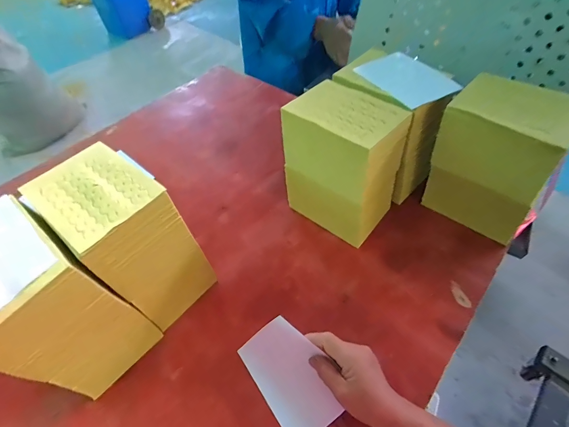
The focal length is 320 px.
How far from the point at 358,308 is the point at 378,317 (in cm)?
3.2

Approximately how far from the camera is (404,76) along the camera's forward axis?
0.626 meters

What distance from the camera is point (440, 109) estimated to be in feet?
1.539

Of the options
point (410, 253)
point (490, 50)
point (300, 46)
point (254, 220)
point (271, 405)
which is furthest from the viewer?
point (300, 46)

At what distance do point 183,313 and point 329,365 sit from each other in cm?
24.0

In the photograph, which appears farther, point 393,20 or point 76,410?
point 393,20

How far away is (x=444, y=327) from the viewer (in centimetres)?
48.0

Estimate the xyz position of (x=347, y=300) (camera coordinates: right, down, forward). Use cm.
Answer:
(10.1, 13.9, 50.6)

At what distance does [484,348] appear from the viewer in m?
1.289

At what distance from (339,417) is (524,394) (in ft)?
4.039

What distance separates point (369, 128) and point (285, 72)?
0.755 meters

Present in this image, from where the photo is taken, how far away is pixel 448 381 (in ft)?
4.048

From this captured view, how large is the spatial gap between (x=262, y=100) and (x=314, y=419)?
72.3cm

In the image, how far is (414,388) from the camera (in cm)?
43.2

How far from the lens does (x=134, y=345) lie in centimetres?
45.3

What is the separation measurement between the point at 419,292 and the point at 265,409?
0.960ft

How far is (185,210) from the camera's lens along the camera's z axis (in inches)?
24.32

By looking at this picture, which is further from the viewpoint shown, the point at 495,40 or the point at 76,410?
the point at 495,40

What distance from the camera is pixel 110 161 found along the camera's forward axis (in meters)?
0.421

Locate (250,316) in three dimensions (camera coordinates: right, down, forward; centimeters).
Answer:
(-5.4, 16.3, 50.0)

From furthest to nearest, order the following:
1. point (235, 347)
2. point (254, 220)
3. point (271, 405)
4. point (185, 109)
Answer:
point (185, 109)
point (254, 220)
point (235, 347)
point (271, 405)

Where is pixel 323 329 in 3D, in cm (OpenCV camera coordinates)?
(6.1, 17.8, 48.8)

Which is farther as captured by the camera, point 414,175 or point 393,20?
point 393,20
